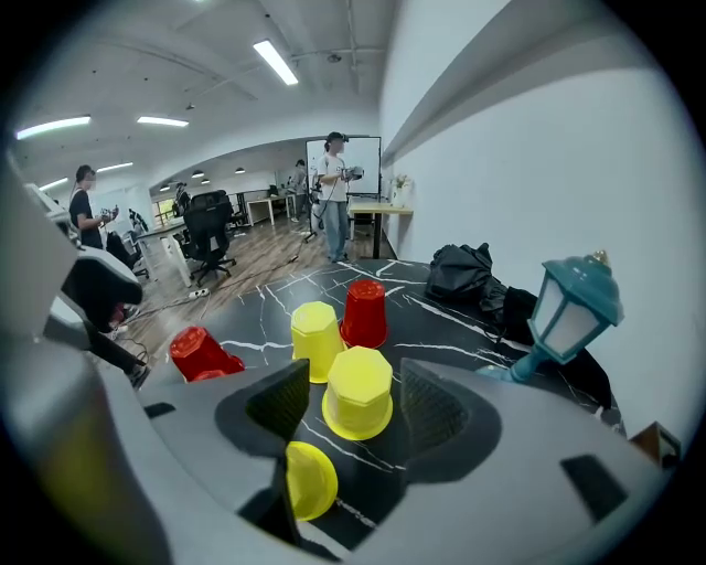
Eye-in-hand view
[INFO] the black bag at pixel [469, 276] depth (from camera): 28.0 centimeters
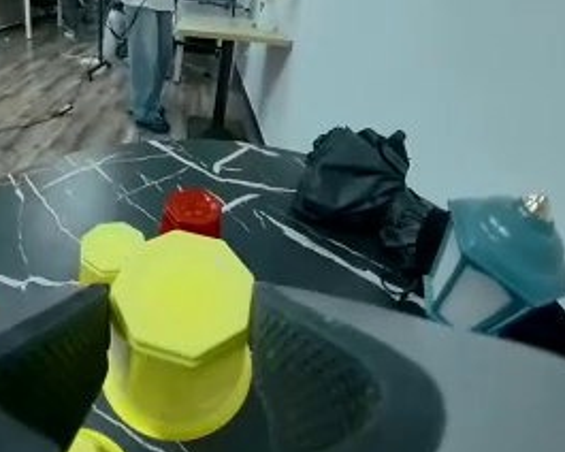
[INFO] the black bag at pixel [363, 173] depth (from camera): 40.1 centimeters
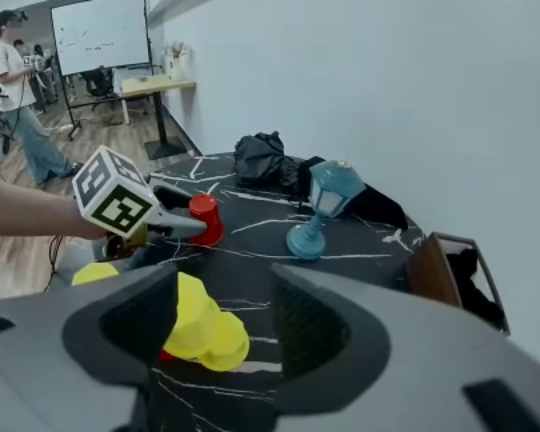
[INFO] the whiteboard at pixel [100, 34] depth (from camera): 112.1 centimeters
